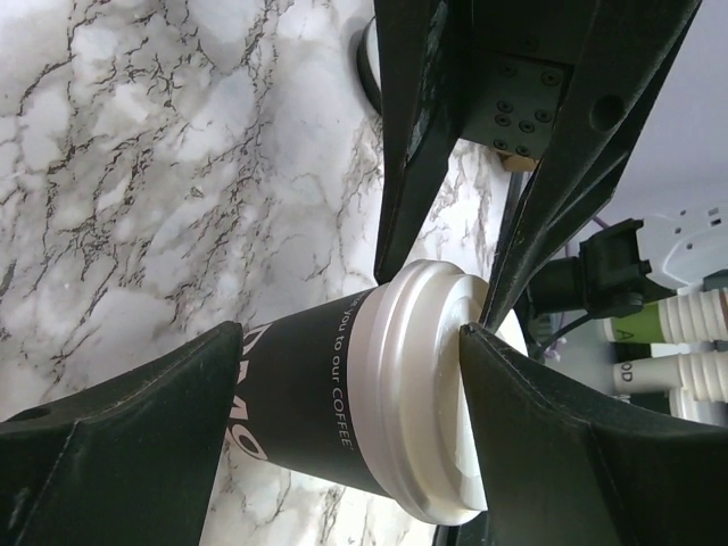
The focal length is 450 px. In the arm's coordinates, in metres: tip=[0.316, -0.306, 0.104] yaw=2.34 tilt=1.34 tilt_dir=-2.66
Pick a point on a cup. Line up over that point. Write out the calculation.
Cup: at (349, 395)
Spot straight below the gripper: (347, 334)
Offset right in the image: about -0.007 m
Offset up in the image: about -0.020 m
Image right, in the arm's axes = (cos(yaw), sin(yaw)) = (cos(2.34), sin(2.34)) = (-0.696, 0.718)
Image up, in the arm's axes = (-sin(yaw), cos(yaw)) = (-0.718, -0.696)
Move = offset right * image right + offset up * image up = -0.007 * (-0.696, 0.718) + (-0.020) * (-0.718, -0.696) = (0.019, 0.009) m
Target = tip + move = (0.316, -0.306) + (0.019, 0.009) = (0.335, -0.297) m
Length of the move = sqrt(0.019^2 + 0.009^2) = 0.021 m
Already lined up (within 0.02 m)? 0.021 >= 0.02, so no
